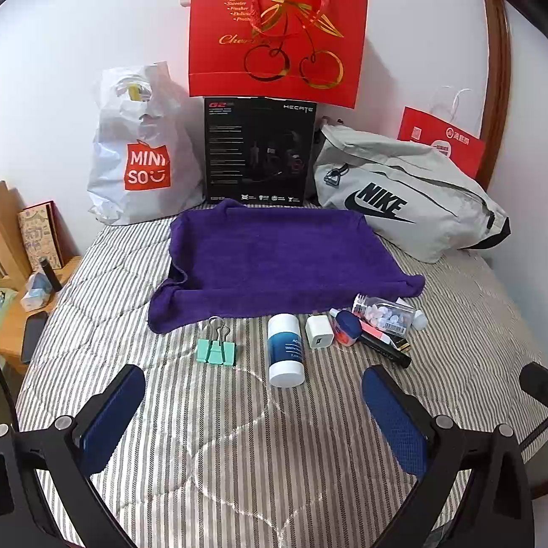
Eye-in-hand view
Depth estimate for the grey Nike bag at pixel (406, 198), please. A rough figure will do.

Approx. 15 in

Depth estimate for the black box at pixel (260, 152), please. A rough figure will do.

Approx. 18 in

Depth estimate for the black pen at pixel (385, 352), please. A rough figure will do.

Approx. 11 in

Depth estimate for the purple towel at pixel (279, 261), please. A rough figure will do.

Approx. 16 in

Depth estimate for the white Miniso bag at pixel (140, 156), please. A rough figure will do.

Approx. 14 in

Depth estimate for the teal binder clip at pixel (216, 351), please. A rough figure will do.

Approx. 11 in

